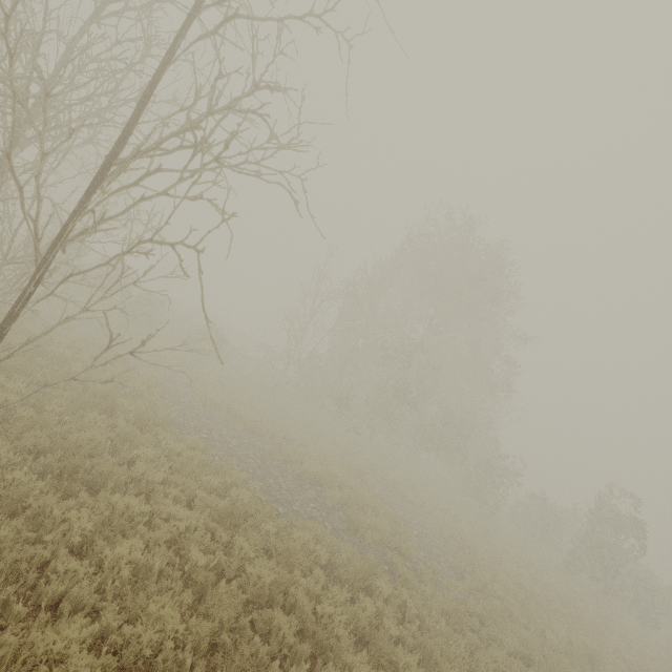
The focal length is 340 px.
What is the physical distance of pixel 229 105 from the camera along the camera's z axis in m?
6.29

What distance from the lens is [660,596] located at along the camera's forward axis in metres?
20.2

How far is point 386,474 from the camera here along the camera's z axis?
19766 mm

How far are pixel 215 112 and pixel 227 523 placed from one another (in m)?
8.53

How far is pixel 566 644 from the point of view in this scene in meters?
10.9

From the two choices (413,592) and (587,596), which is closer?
(413,592)

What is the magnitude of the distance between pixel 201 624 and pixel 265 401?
56.4 feet

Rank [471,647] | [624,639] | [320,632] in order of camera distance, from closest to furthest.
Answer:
[320,632], [471,647], [624,639]

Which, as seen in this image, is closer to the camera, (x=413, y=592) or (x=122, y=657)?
(x=122, y=657)

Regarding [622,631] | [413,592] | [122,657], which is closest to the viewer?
[122,657]

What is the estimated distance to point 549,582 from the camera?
17.4 metres

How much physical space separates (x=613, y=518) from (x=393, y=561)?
17.2 meters

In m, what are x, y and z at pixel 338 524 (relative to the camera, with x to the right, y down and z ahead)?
(0.09, 6.46, 11.52)

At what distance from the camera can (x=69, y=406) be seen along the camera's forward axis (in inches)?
341

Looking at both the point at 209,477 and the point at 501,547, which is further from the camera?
the point at 501,547

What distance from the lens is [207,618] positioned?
5.04 meters

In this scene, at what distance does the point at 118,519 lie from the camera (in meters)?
6.25

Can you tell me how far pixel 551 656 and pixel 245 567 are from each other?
34.0 ft

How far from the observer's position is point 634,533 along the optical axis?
19141 mm

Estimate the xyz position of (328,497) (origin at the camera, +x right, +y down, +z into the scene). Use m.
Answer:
(-0.29, 5.96, 12.43)

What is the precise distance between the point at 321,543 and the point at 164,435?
5.41 m

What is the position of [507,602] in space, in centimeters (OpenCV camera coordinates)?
(619, 960, 1212)

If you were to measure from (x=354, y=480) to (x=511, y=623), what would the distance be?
6.78 m
